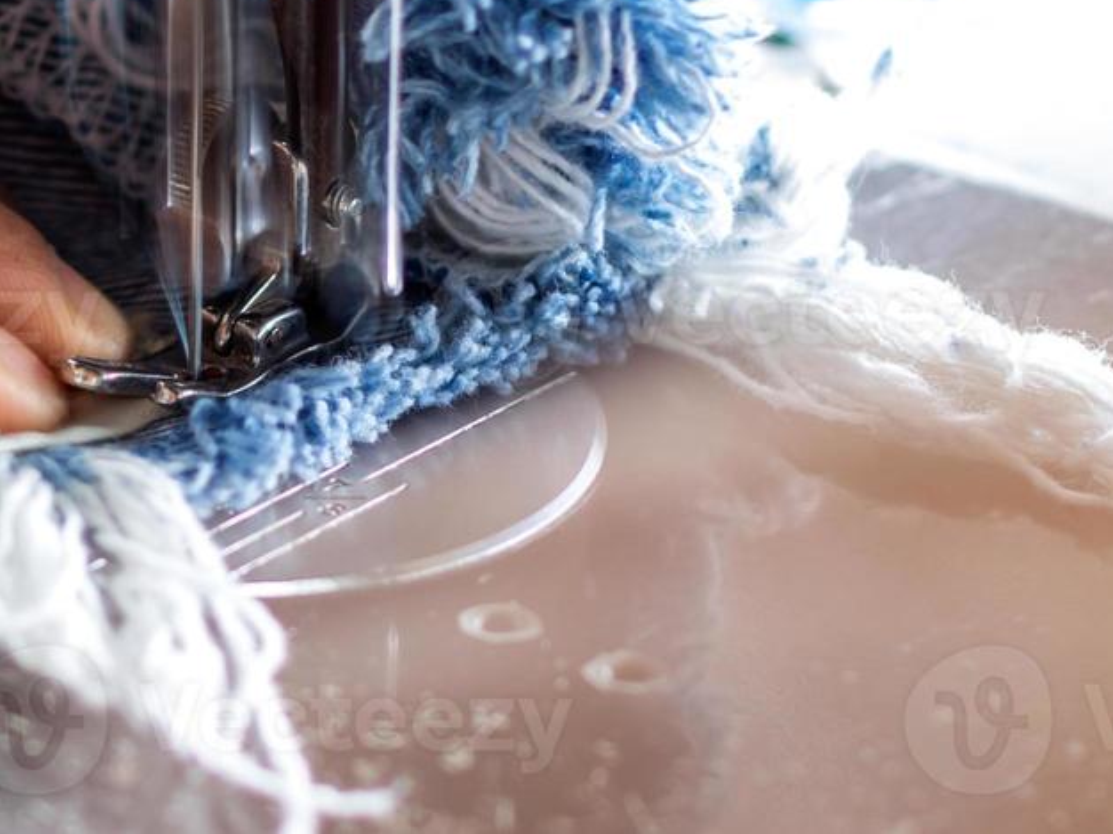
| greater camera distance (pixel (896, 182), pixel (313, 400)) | pixel (896, 182) |
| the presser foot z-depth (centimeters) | 42.9 |
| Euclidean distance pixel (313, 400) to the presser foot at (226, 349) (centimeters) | 1.3 |
